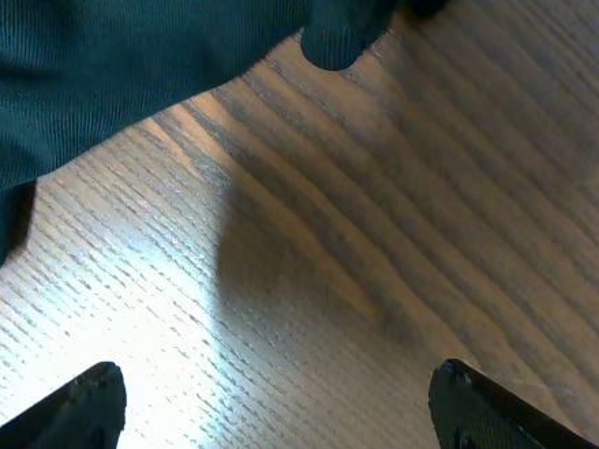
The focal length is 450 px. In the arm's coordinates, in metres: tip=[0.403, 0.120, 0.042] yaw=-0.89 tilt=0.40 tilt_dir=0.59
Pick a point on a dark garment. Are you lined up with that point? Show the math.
Dark garment: at (0, 71)
Where the gripper would land: (270, 319)
Gap right in the picture ≈ -0.074 m
Gap up in the picture ≈ 0.074 m
Picture right, in the arm's axes = (cos(yaw), sin(yaw)) = (cos(-0.89), sin(-0.89)) = (0.629, -0.777)
Picture up, in the arm's axes = (-sin(yaw), cos(yaw)) = (0.777, 0.629)
Move = gap right × picture right + gap up × picture up = -0.074 × (0.629, -0.777) + 0.074 × (0.777, 0.629) = (0.011, 0.104) m
Target = tip + move = (0.403, 0.120) + (0.011, 0.104) = (0.414, 0.224) m
Distance to move = √(0.011² + 0.104²) = 0.105 m
Lined up (within 0.02 m)? 0.105 ≥ 0.02, so no
